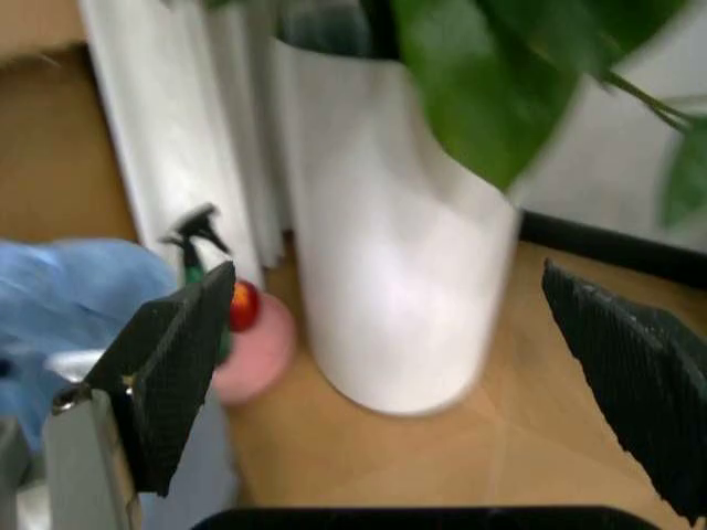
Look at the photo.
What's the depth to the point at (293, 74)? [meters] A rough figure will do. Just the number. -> 0.40
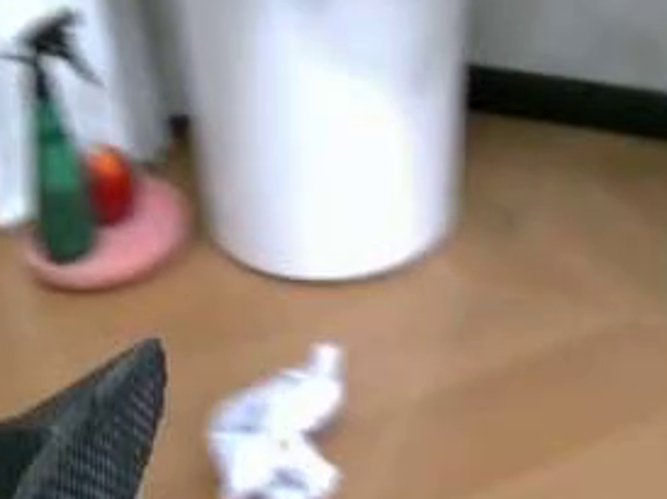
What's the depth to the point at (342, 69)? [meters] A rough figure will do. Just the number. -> 0.89
